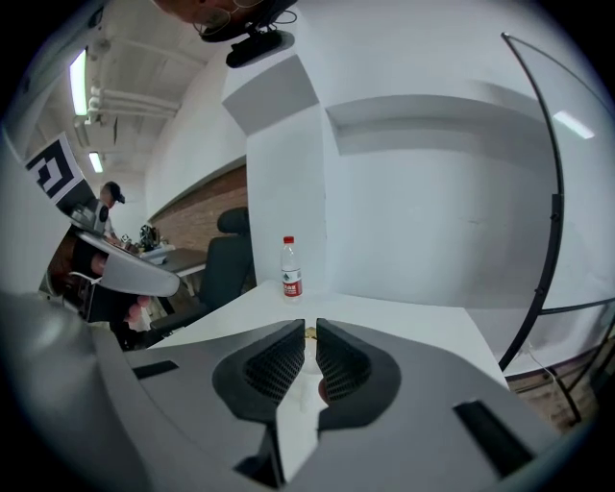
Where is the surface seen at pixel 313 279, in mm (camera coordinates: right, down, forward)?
(18, 129, 546)

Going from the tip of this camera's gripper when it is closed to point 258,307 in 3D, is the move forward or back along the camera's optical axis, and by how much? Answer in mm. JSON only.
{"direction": "forward", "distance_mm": 335}

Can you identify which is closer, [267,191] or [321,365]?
[321,365]

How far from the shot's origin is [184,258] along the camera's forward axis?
3.631 feet

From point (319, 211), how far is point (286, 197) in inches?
5.81

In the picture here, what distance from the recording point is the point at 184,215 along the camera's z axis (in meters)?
1.409

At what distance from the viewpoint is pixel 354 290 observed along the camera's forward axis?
2.179 feet

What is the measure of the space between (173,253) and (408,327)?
216.6 centimetres

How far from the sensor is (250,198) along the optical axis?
627mm

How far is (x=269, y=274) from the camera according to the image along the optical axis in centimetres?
66.0

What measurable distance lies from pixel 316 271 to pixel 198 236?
1.440 meters

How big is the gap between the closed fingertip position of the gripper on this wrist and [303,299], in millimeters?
406

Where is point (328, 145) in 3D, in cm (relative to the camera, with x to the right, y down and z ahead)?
(6.9, -36.3, 46.3)

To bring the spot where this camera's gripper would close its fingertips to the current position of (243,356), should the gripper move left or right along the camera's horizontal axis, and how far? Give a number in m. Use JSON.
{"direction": "left", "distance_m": 0.024}

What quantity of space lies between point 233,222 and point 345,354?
960mm

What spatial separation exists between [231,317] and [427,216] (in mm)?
777

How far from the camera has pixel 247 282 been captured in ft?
2.833

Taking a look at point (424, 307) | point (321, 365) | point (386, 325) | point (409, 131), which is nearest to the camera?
point (321, 365)

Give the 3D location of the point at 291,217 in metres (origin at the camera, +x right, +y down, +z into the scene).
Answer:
(-0.066, -0.106, 0.542)

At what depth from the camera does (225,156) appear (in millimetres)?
738

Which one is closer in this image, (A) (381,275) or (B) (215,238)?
(A) (381,275)

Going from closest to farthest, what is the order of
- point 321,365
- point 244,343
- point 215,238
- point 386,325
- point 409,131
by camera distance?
1. point 244,343
2. point 321,365
3. point 386,325
4. point 409,131
5. point 215,238

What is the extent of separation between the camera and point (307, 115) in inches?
16.84

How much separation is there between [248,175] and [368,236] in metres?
0.607

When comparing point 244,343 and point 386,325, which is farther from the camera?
point 386,325

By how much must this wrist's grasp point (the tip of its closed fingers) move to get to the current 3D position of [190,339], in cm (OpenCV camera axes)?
(-30.3, 19.4, 17.1)

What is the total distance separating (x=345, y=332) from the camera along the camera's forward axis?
0.084 metres
